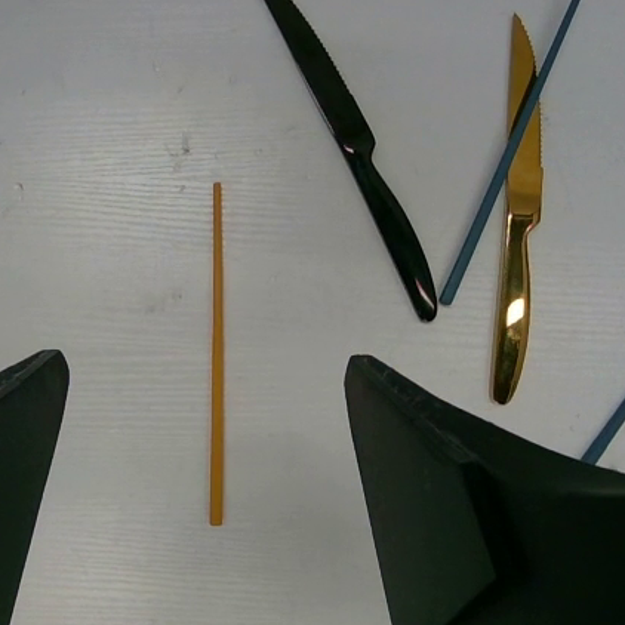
Starting at the orange chopstick located at 216,354 in the picture, which direction, left or right, leads horizontally to the black knife located at 348,128?
Answer: Right
Would moving the gripper leftward in the image take it from the black knife located at 348,128 toward the orange chopstick located at 216,354?
Answer: Yes
Does a band rising from the image's bottom edge touch the gold knife located at 519,216 before it touches the orange chopstick located at 216,354?
Answer: No
